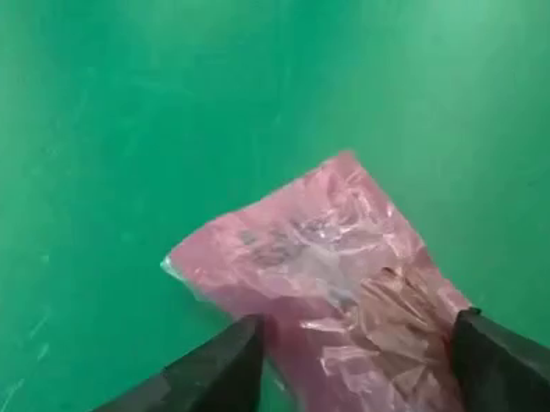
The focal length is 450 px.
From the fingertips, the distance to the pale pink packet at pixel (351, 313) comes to 0.3 inches.
